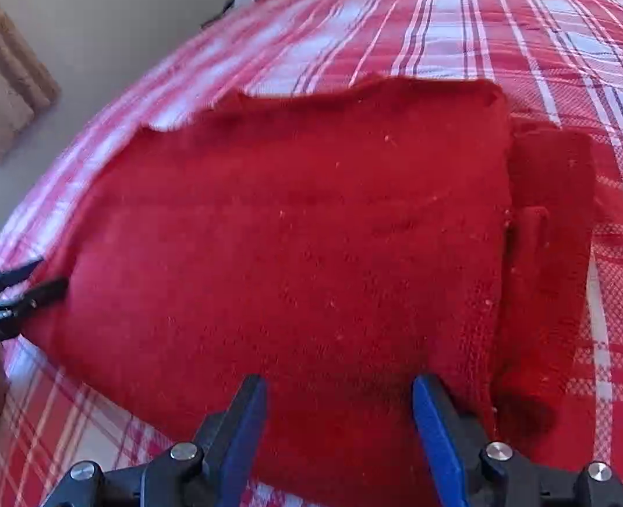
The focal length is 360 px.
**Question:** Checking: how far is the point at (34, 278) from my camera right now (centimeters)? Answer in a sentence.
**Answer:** The distance between the lens and the point at (34, 278) is 28.9 cm.

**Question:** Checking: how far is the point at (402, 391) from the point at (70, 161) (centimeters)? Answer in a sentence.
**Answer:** The point at (70, 161) lies at a distance from the point at (402, 391) of about 71.8 cm.

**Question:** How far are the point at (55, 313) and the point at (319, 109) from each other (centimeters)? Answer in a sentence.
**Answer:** The real-world distance between the point at (55, 313) and the point at (319, 109) is approximately 25.9 cm.

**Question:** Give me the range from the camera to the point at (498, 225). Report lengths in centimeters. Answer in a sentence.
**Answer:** In camera coordinates, the point at (498, 225) has a depth of 12.0 cm.

